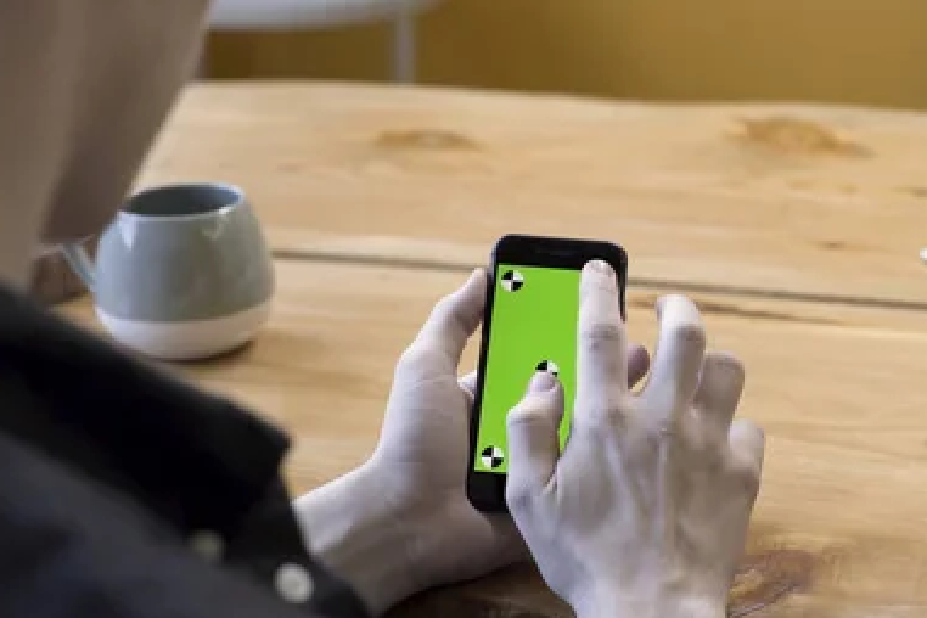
What gripper opening do I need for the gray ceramic mug?
Around 0.09 m across.
I want to know how far the gray ceramic mug is from the camera.
Roughly 1.38 m.
